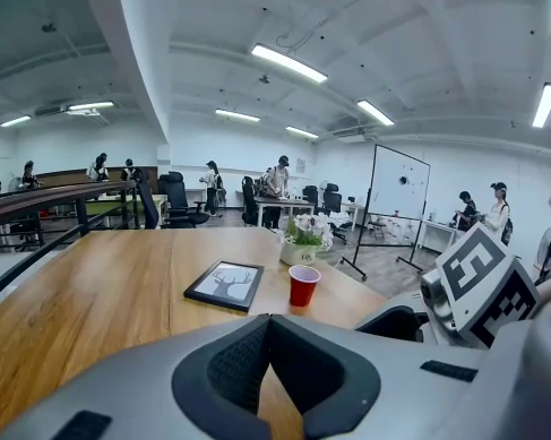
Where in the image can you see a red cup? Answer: <302, 286>
